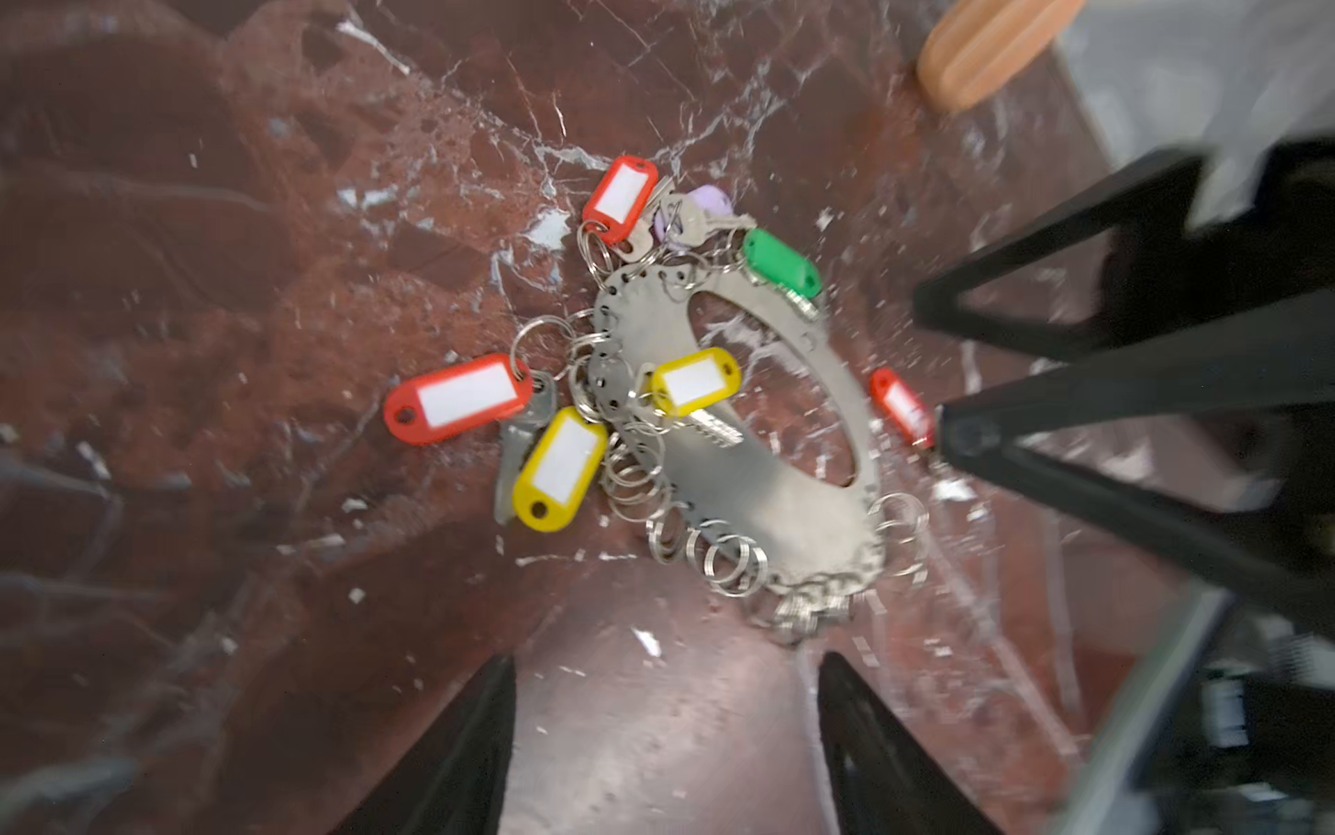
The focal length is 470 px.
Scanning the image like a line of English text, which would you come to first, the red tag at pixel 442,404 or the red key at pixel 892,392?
the red tag
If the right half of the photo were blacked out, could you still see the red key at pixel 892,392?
no
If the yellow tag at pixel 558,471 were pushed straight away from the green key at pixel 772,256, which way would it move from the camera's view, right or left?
left
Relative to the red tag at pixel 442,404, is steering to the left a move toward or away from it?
toward
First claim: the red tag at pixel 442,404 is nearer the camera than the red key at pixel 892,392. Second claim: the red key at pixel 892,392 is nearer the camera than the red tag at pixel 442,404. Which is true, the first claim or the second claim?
the first claim
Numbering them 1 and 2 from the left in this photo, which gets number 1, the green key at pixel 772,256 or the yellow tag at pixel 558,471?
the yellow tag
